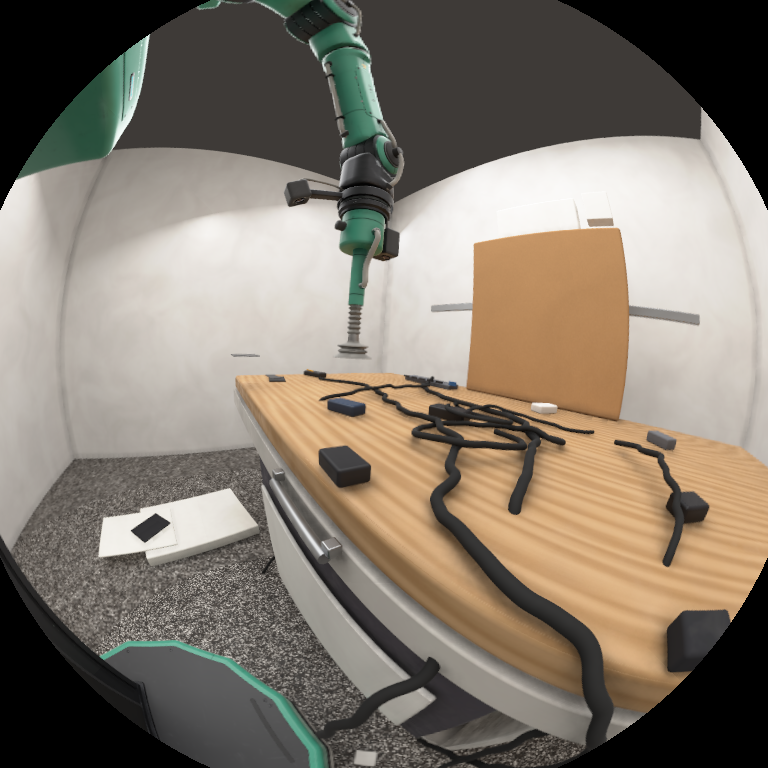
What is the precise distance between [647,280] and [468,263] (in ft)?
4.379

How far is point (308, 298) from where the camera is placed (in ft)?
6.745

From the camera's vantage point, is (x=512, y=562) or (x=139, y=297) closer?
(x=512, y=562)

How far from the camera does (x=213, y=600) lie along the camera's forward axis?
521 mm

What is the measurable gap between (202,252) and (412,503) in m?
2.153

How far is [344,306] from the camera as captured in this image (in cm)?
229.0

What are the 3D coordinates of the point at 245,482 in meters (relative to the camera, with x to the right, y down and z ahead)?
(-0.892, 0.634, 1.384)

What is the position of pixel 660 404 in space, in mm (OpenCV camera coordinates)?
(1505, 112, 784)

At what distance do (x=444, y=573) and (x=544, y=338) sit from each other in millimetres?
945

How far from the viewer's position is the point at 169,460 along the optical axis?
4.543ft

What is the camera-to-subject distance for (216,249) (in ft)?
4.840

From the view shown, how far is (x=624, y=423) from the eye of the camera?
59.5cm

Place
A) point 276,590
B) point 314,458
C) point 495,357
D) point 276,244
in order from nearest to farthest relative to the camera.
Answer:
point 314,458 → point 276,590 → point 495,357 → point 276,244

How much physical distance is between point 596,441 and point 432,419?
1.355 feet

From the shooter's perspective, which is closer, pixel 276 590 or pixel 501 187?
pixel 276 590

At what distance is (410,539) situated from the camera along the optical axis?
7.66 inches

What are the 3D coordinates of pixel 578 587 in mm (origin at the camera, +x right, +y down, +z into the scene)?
(151, 158, 109)

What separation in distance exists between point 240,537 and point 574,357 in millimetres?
1575

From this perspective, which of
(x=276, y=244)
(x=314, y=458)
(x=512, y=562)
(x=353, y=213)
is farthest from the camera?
(x=276, y=244)

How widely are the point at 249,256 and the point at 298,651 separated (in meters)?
2.355

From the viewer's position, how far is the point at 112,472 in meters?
0.961

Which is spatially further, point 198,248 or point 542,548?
point 198,248

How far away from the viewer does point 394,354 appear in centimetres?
250.6
